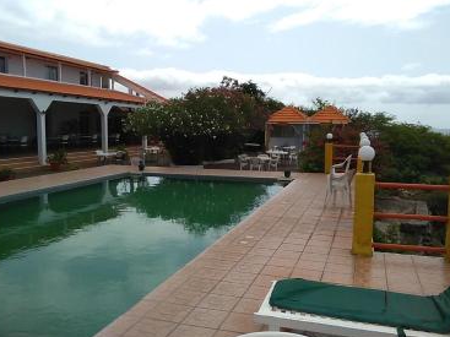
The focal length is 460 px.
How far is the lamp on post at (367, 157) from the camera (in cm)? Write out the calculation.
Endpoints: (369, 144), (363, 171)
Actual size: about 34.4 cm
Size in the image = sqrt((369 - 363)^2 + (171 - 144)^2) = 28 px
Depth = focal length * actual size / size in the image = 460 * 34.4 / 28 = 565.1 cm
